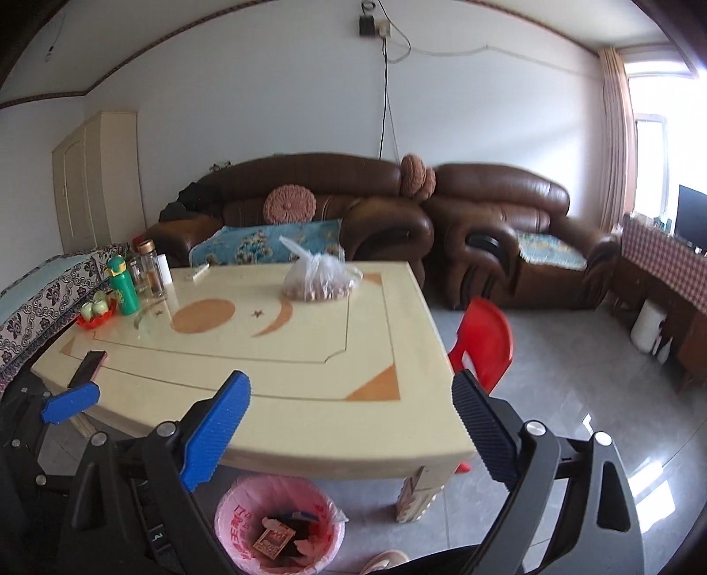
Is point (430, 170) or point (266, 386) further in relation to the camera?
point (430, 170)

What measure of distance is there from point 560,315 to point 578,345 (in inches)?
14.13

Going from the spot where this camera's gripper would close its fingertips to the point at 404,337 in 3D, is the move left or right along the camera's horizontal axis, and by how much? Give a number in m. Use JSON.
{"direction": "right", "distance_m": 0.122}

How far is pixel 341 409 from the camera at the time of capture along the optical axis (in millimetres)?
433

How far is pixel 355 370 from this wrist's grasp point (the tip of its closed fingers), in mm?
404

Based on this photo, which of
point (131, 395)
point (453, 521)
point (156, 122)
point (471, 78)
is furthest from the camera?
point (156, 122)

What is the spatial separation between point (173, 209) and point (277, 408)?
1.695 m

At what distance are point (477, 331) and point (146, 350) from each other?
89.3cm

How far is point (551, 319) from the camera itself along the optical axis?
145.3cm

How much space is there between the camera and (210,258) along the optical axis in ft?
4.711

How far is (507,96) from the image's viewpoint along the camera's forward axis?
61.58 inches

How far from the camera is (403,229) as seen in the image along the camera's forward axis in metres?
1.335

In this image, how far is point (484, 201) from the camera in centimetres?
177.6

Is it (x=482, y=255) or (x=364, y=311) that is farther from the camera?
(x=482, y=255)

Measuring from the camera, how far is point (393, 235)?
53.16 inches

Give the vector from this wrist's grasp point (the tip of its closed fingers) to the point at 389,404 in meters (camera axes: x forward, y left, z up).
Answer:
(0.311, -0.067, -0.146)

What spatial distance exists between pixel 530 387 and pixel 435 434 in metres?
0.928

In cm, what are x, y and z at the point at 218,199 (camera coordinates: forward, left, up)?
(183.3, 102.6, 76.9)

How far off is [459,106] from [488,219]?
121.0cm

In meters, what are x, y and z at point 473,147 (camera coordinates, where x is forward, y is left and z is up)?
(1.833, -1.026, 1.251)

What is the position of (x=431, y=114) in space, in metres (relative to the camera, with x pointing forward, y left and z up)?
(1.749, -0.657, 1.479)

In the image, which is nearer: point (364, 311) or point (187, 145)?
point (364, 311)

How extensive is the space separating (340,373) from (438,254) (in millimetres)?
1234

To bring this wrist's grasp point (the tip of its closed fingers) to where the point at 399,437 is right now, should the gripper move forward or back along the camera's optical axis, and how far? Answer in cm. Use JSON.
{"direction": "forward", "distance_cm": 25.0}

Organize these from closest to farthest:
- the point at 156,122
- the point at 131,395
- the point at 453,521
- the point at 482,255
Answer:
the point at 131,395 < the point at 453,521 < the point at 482,255 < the point at 156,122

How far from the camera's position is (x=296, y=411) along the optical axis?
1.408 feet

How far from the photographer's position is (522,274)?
52.79 inches
